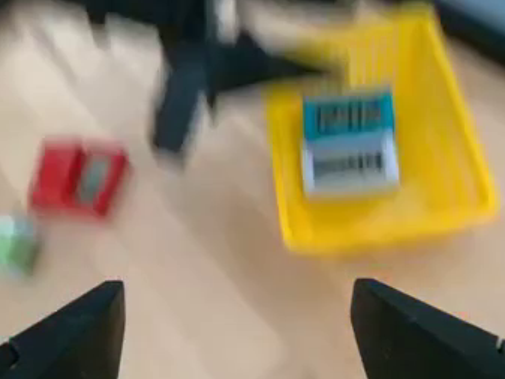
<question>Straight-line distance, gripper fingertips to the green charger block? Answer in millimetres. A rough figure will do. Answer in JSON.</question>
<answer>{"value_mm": 301}</answer>
